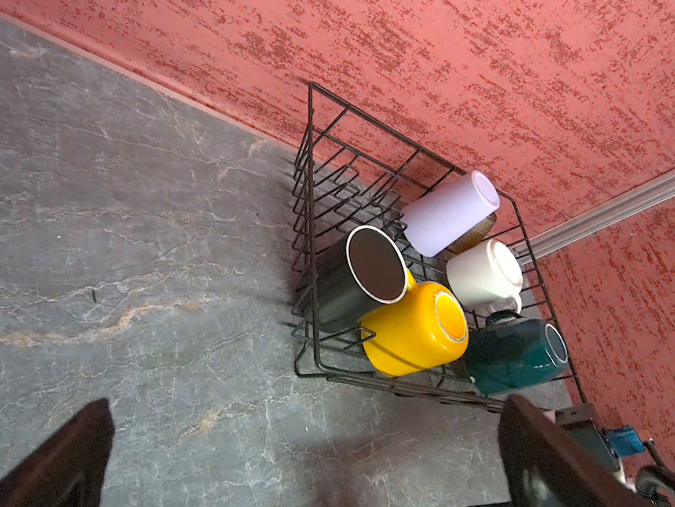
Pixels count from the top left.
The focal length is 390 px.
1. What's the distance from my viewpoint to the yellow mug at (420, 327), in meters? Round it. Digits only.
0.41
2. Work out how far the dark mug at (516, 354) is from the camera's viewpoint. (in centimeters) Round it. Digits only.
51
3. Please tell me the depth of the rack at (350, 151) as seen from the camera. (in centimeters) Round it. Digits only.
62
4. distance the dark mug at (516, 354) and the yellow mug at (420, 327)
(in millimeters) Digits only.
197
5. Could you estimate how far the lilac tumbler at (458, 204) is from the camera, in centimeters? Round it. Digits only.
56
